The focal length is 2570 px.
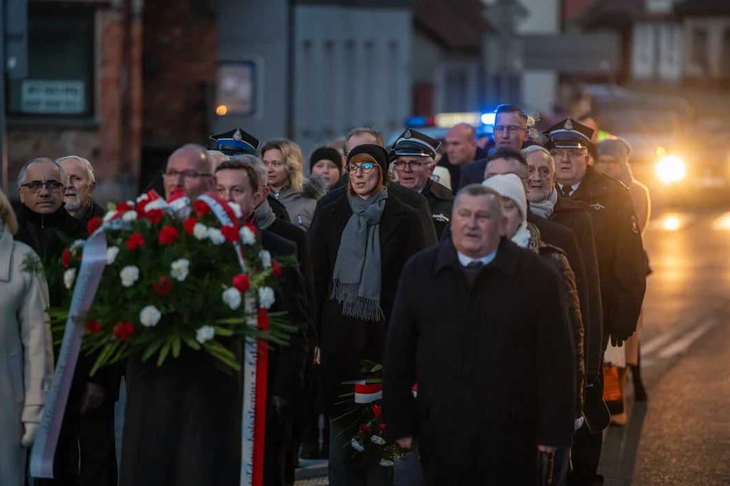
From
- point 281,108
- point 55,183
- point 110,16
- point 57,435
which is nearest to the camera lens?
point 57,435

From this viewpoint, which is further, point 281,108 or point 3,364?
point 281,108

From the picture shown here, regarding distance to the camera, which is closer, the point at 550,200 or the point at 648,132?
the point at 550,200

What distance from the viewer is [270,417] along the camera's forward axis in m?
11.4

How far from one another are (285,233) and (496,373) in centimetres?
219

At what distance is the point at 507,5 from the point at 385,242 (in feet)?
77.5

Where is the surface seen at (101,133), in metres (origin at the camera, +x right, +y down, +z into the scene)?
(-4.18, -1.74, 40.81)

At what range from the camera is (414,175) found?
16.4 meters

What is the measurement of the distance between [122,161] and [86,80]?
146cm

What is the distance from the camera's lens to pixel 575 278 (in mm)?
12472

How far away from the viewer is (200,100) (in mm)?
44084

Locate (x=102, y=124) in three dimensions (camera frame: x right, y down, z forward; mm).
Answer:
(-4156, -1880, 40815)

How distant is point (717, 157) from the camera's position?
63.5 meters

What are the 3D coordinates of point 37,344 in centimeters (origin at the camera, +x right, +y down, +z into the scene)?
(-139, 43, 1091)

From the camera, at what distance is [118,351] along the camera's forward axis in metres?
10.4

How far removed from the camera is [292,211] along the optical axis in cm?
1751

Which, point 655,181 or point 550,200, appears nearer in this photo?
point 550,200

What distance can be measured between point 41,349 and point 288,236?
168 cm

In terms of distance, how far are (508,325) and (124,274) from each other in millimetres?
1544

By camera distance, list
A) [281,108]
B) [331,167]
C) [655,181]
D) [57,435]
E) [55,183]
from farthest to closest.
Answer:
[655,181]
[281,108]
[331,167]
[55,183]
[57,435]

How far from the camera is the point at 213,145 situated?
18.1m

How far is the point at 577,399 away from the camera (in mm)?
11655

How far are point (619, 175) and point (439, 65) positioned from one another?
197ft
